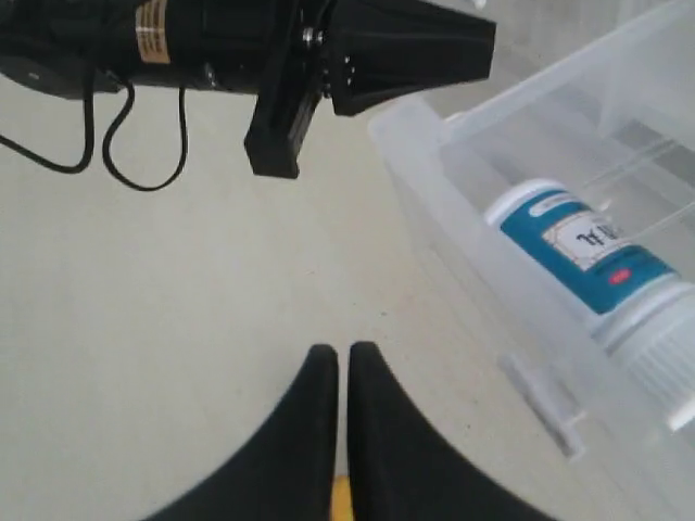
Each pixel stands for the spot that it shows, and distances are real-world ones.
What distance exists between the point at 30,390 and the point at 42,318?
6.4 centimetres

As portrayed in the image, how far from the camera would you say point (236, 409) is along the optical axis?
1.122 ft

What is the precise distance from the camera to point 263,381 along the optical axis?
0.35m

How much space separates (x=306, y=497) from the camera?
63mm

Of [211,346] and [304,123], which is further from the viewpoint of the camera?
[211,346]

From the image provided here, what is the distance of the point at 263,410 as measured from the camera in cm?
33.8

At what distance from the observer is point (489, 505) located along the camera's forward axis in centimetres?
6.2

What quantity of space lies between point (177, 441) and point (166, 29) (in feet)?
0.79

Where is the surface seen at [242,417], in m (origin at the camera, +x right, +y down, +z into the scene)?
(-0.065, 0.112, 0.338)

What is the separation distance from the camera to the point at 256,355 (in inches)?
14.36

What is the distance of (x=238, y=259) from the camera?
16.78 inches

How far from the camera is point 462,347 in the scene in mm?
336

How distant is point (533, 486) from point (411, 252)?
17.2 cm

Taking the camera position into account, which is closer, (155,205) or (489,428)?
(489,428)

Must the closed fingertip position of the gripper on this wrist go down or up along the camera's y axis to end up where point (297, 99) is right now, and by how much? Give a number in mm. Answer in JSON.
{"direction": "up", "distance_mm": 94}

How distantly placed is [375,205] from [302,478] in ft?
1.22

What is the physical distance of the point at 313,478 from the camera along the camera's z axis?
0.222 ft

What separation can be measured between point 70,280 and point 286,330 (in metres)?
0.20

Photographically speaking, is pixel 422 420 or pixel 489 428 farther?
pixel 489 428

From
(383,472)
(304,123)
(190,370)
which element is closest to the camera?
(383,472)

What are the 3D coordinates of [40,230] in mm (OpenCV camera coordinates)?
(-282, -8, 499)

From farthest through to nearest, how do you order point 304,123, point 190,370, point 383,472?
point 190,370
point 304,123
point 383,472

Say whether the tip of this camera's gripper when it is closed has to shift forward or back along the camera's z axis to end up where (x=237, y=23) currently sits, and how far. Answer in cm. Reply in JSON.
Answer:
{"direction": "forward", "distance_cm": 12.7}

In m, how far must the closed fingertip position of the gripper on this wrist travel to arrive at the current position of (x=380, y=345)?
0.23

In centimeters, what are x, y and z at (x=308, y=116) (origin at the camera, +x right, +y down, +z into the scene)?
(-1.7, -5.7, 24.9)

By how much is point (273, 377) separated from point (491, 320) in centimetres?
14.6

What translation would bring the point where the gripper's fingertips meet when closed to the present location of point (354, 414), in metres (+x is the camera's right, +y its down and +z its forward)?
(0.002, -0.003, -0.032)
